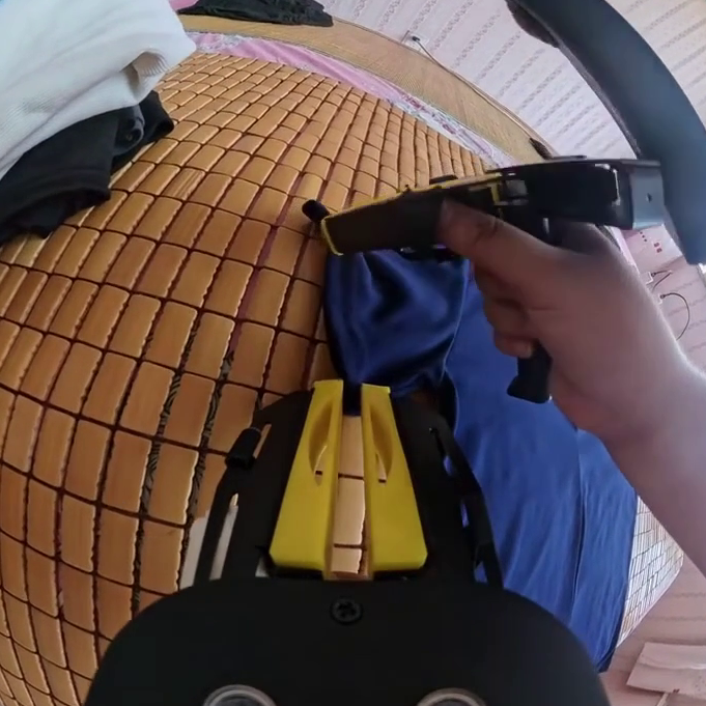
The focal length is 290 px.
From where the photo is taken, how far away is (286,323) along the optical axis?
0.604 feet

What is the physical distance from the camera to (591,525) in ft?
0.798

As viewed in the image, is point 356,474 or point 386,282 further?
point 386,282

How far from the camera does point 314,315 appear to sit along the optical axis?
19.4cm

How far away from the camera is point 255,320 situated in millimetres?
177

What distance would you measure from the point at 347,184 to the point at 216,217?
0.433ft

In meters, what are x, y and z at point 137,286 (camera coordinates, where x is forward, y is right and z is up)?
(0.154, -0.134, 0.045)

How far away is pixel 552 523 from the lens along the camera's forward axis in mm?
218

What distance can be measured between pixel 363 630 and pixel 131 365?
16.6cm

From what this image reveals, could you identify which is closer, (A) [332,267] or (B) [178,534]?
(B) [178,534]

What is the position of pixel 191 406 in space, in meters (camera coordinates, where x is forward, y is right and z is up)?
(0.144, -0.088, -0.028)

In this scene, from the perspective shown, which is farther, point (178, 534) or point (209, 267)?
point (209, 267)

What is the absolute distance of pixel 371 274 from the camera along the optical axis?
21.6 cm

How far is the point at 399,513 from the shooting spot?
66mm

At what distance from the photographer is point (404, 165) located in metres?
0.326

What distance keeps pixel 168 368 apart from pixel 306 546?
13.4 cm

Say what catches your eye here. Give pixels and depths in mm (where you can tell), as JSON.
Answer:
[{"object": "dark blue short-sleeve shirt", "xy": [520, 475], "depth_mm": 221}, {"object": "bamboo mat", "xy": [64, 340]}]
